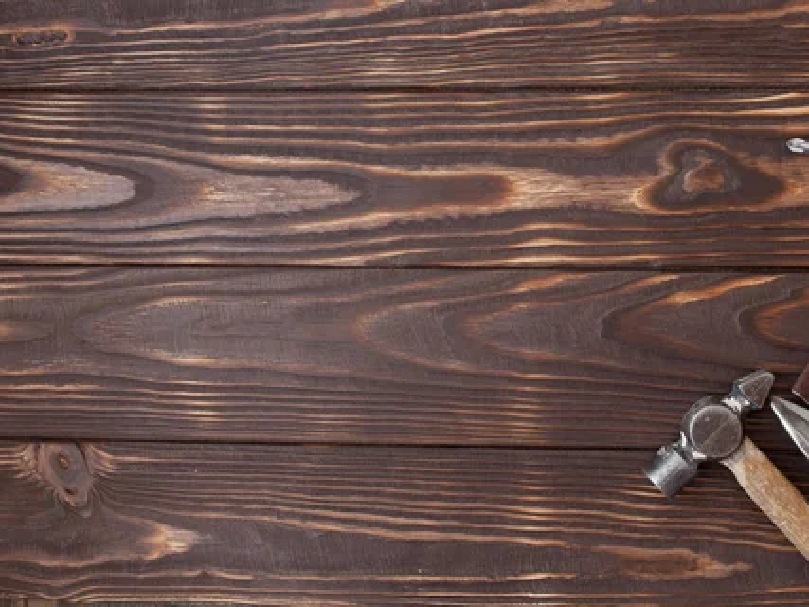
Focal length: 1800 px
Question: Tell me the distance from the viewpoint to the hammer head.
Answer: Roughly 984 millimeters from the viewpoint.

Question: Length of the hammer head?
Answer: I'd put the hammer head at 87 millimeters.

